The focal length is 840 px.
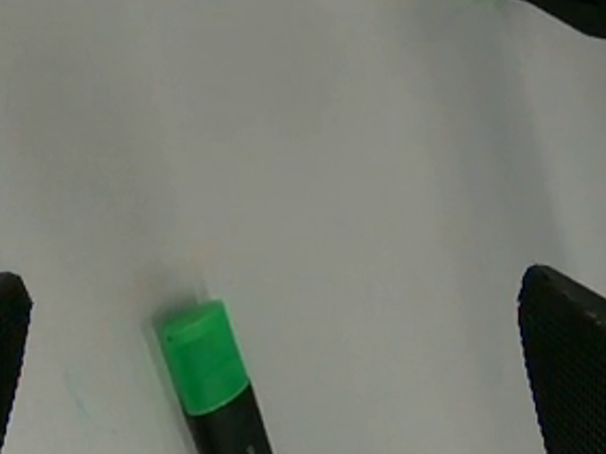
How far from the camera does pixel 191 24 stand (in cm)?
31.5

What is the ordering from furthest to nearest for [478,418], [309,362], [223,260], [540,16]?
[540,16]
[478,418]
[309,362]
[223,260]

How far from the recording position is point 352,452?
14.38 inches

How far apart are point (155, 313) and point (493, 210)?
22.3 cm

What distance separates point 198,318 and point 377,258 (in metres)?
0.116

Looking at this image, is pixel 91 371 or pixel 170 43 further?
pixel 170 43

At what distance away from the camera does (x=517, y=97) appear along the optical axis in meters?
0.479

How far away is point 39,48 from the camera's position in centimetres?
27.0

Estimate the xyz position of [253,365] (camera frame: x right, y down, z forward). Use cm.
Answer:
(-1.9, 5.3, 32.9)

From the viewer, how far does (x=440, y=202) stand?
420 millimetres

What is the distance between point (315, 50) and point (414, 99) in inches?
2.77

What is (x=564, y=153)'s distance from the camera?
0.512m

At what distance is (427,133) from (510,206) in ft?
0.265

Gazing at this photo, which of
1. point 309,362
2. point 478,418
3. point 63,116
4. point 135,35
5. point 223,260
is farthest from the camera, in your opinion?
point 478,418

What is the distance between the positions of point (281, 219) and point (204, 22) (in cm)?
8.4

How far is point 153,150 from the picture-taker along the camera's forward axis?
0.300 m

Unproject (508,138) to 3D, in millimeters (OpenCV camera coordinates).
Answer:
(114, -50, 469)

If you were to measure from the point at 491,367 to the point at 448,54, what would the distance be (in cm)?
16.4

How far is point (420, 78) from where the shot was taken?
16.32 inches

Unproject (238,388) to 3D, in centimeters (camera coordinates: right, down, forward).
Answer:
(-2.3, 5.7, 30.2)

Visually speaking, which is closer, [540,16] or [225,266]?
[225,266]

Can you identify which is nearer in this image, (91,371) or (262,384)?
(91,371)

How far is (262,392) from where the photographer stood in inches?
13.02
